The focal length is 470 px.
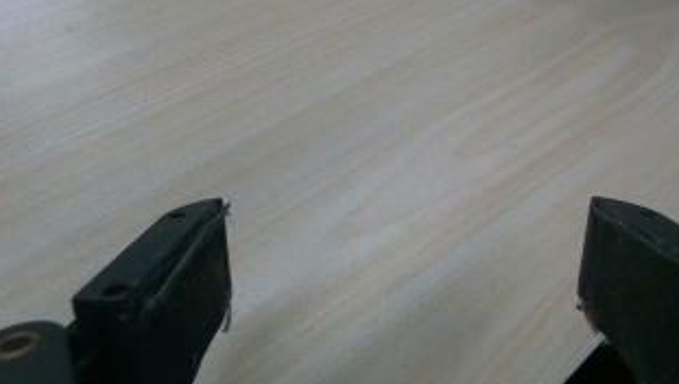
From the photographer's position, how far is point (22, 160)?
138 mm

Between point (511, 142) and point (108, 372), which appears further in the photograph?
point (511, 142)

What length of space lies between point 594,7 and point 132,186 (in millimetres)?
196

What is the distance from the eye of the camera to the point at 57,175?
136 millimetres

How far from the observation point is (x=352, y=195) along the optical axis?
14.0 centimetres

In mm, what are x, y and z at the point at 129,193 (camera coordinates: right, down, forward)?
(-58, 0, 135)

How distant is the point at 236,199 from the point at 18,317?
5.8 centimetres

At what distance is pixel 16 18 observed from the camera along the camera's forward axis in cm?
16.8

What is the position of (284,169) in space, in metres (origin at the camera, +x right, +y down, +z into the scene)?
(-0.016, -0.007, 0.143)

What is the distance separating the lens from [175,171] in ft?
0.459

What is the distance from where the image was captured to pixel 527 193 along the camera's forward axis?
14.4cm

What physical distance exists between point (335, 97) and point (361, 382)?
0.298 feet

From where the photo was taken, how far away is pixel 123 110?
0.150m

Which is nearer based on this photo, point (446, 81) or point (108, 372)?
point (108, 372)

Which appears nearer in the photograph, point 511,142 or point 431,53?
point 511,142

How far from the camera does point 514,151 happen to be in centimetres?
15.3

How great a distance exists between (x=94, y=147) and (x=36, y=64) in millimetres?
42

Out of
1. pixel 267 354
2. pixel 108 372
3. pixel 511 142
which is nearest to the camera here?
pixel 108 372

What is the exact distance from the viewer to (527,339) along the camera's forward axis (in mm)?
120

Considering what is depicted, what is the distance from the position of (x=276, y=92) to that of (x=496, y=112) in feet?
0.248

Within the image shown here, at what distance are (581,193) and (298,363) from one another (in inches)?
3.97

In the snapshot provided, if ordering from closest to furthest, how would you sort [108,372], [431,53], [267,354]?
[108,372] → [267,354] → [431,53]

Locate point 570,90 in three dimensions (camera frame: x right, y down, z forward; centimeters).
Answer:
(8.6, -3.8, 17.0)
